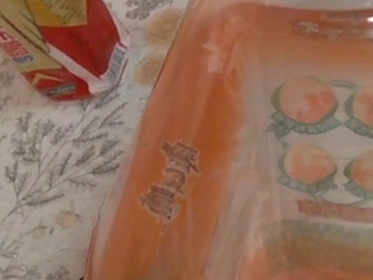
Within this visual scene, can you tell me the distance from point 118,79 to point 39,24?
0.076 m

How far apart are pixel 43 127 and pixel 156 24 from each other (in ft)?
0.374

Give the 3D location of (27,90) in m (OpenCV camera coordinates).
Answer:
(-0.120, -0.039, 0.417)

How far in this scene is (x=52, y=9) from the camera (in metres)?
0.319

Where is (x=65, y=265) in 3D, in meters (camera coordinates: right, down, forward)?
(-0.068, 0.071, 0.316)

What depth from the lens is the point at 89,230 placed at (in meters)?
0.324

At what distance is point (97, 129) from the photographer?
1.202 ft

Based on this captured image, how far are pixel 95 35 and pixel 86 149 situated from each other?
7.7cm

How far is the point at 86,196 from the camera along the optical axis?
1.107 feet

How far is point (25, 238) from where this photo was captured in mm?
337

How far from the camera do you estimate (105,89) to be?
1.233ft

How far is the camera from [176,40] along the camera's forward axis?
0.380 meters

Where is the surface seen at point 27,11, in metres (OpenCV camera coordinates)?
(-0.092, -0.076, 0.314)

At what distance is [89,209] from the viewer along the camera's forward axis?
332 mm

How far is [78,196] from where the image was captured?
34.0 centimetres
